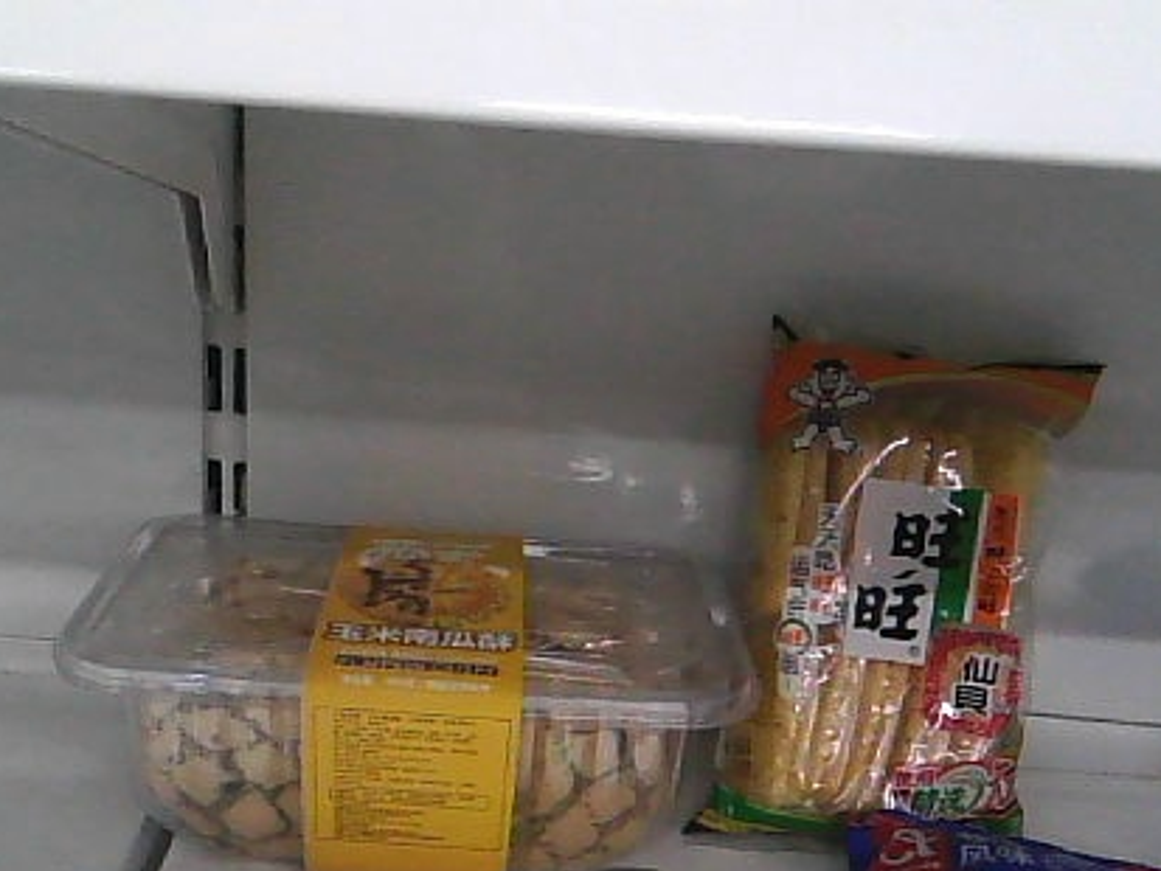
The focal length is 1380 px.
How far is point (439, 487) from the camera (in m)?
0.595
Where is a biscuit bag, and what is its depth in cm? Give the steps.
Pixel: (900, 462)
Edges: (869, 806), (933, 361)
Span in pixels = √((933 − 869)² + (806 − 361)²) = 450 px
Real span ≈ 17.7 cm
Depth = focal length × real span / span in pixels = 1380 × 17.7 / 450 = 54.3 cm
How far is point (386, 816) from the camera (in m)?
0.485
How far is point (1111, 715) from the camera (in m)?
0.637
